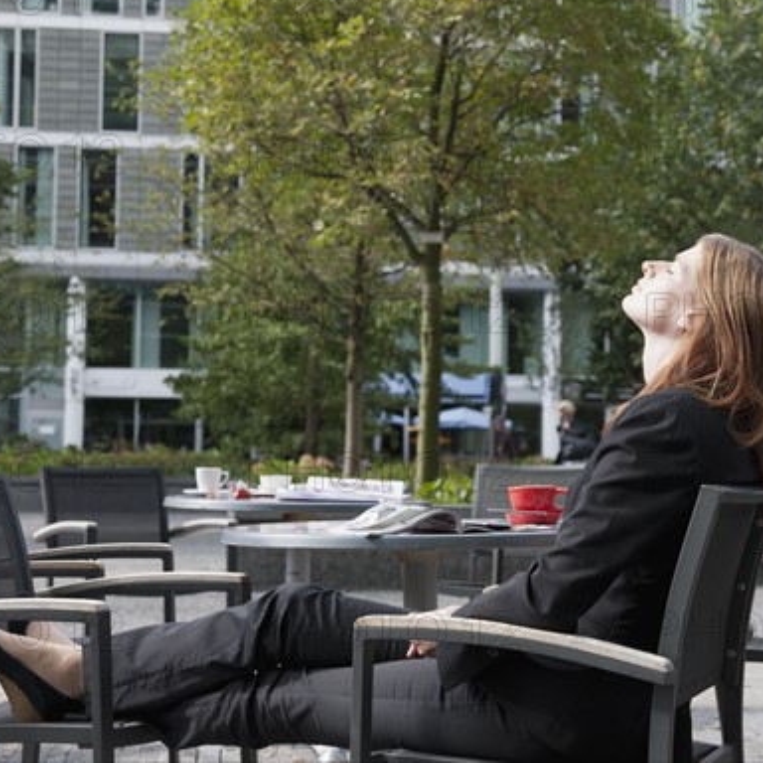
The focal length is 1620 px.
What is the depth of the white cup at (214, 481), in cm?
684.8
